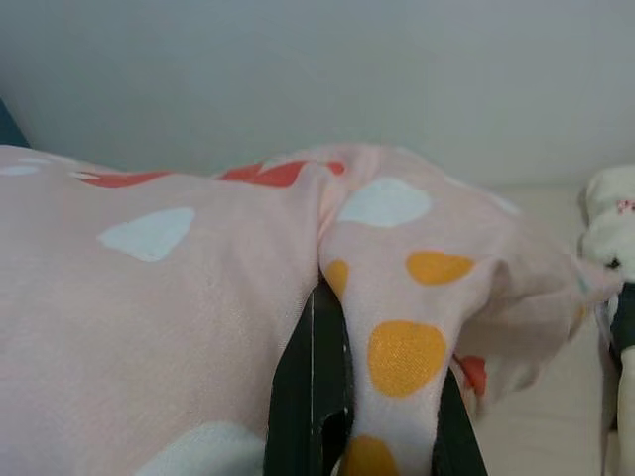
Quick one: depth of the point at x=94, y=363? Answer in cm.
7.5
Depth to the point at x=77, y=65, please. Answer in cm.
82.1
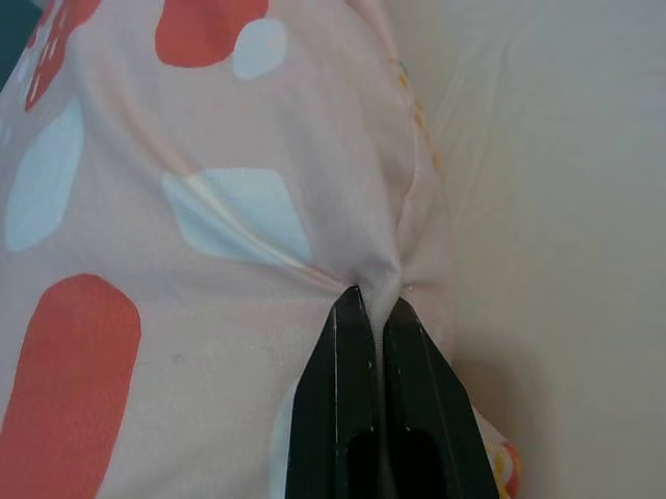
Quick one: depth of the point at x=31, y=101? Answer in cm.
17.3
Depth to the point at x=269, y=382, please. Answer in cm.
9.9
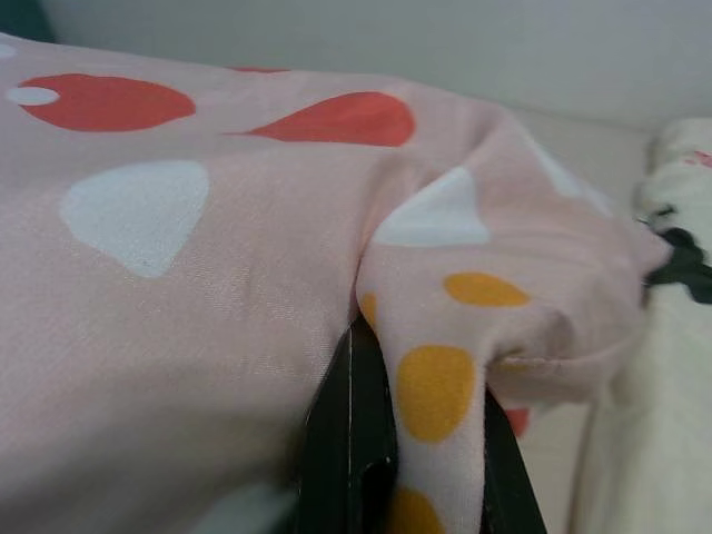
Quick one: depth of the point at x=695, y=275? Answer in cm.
45.4
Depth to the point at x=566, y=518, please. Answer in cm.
32.8
